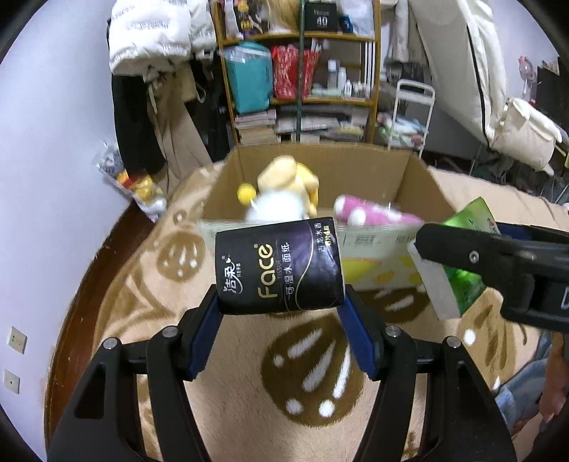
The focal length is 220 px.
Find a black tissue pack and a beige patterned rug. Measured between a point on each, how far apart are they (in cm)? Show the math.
Black tissue pack: pixel (279, 266), depth ≈ 10.4 cm
Beige patterned rug: pixel (320, 363), depth ≈ 18.9 cm
Gap in the image plane ≈ 12.2 cm
Depth gap = 18.9 − 10.4 = 8.5 cm
Distance = √(gap in the image plane² + depth gap²) = √(12.2² + 8.5²) = 14.9 cm
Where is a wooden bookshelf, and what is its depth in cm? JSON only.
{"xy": [302, 70], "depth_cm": 70.3}
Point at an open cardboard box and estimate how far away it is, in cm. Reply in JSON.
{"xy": [416, 174], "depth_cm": 23.7}
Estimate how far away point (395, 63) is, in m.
0.638
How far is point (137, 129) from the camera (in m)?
0.660
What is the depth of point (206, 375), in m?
0.183
